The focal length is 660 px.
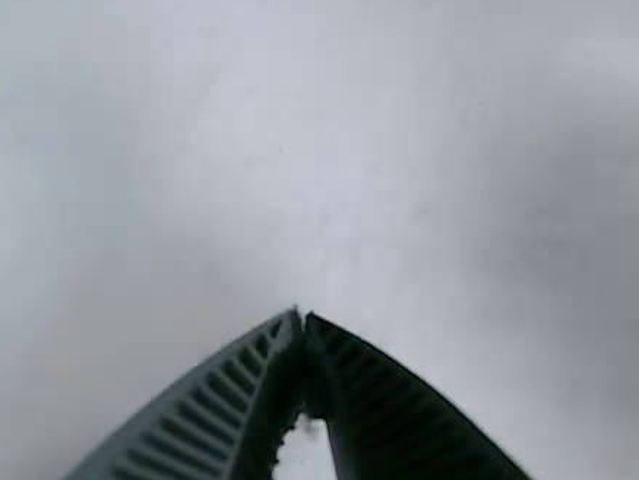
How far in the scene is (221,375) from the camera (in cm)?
11.0

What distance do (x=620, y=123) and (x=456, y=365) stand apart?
3.52 inches

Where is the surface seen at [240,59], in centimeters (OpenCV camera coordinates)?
(-2.6, -5.9, 21.6)

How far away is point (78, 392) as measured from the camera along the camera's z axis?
18.5 cm

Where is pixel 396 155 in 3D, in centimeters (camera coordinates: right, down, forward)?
(2.4, -2.6, 20.1)

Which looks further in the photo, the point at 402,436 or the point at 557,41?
the point at 557,41

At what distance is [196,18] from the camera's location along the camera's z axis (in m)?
0.222

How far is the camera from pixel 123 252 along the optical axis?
0.197 meters

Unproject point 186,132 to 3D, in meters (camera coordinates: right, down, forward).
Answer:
(-0.042, -0.034, 0.208)

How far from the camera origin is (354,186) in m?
0.198

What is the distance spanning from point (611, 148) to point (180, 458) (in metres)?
0.159

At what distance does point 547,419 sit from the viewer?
17.6 cm

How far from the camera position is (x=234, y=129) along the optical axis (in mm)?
207

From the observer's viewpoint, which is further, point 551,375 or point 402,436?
point 551,375

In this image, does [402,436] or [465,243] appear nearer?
[402,436]

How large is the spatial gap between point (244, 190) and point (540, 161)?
8.9cm

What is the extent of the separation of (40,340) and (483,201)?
132 millimetres

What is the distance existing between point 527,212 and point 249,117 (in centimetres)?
8.9

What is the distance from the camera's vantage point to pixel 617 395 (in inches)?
6.93

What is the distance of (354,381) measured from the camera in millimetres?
113

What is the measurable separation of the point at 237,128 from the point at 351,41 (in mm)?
48
